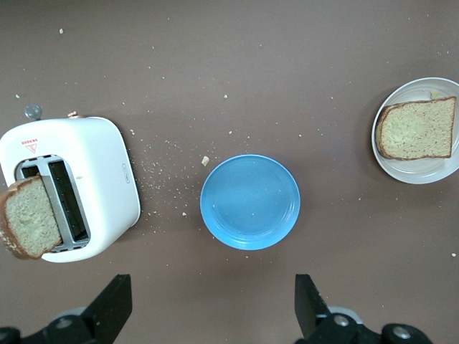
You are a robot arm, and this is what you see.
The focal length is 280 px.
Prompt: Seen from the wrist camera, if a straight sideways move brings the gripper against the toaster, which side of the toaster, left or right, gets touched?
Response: right

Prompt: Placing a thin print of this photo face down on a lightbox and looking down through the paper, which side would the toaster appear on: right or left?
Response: right

